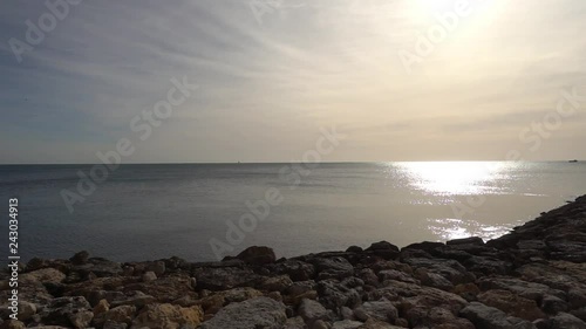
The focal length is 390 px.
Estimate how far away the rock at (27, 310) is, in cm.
539.8
